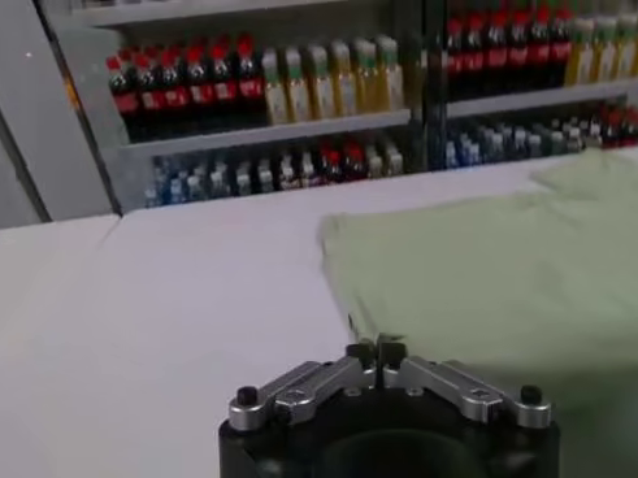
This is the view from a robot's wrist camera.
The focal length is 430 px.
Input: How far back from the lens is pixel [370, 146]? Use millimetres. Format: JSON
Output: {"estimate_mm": 1534}
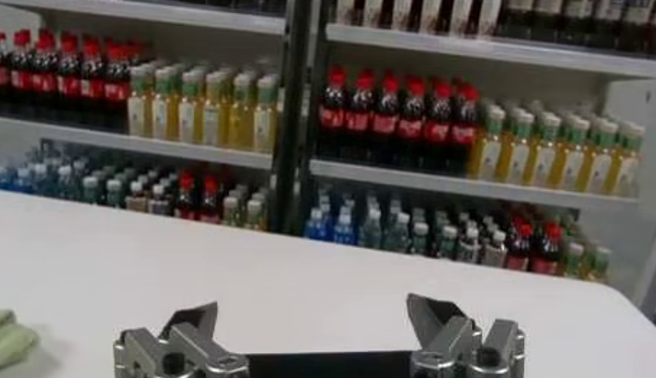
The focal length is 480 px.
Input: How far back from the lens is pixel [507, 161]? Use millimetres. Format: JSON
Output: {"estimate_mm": 1313}
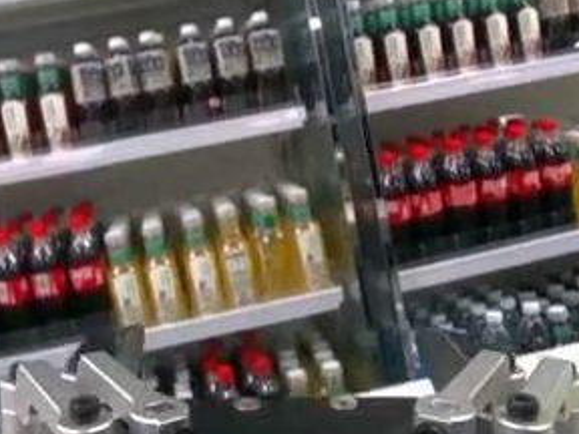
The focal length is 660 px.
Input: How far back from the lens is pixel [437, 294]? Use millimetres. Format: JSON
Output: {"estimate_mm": 1574}
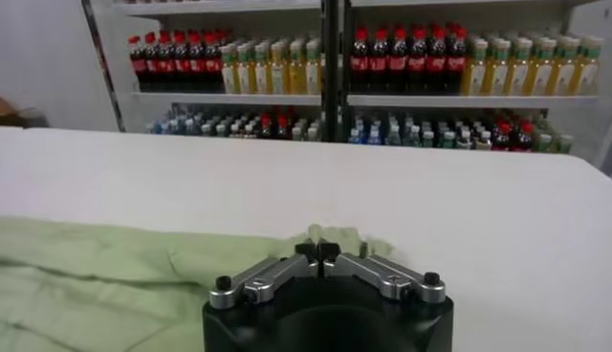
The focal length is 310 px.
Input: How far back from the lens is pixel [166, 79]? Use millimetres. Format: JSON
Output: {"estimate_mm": 1400}
